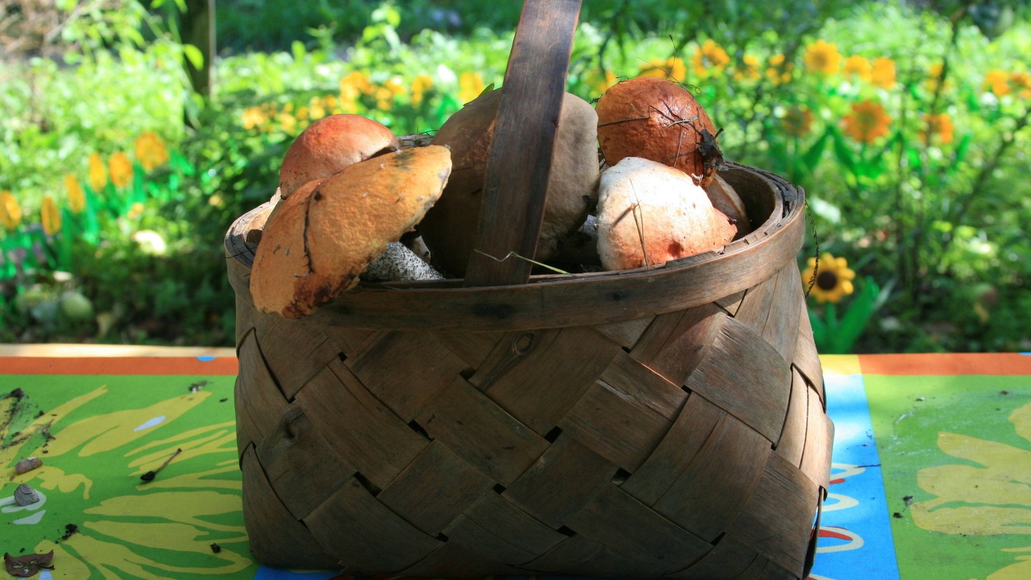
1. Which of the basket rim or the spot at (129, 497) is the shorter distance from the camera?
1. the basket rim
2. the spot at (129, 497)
1
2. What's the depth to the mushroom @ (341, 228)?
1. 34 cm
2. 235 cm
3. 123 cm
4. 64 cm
4
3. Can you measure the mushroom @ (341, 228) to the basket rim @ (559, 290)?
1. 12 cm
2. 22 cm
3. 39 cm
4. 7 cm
1
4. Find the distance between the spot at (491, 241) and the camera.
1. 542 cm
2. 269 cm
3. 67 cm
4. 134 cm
3
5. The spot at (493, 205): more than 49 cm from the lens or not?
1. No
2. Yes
2
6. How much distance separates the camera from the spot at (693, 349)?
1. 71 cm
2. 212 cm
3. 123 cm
1
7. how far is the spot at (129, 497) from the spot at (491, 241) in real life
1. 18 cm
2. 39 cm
2
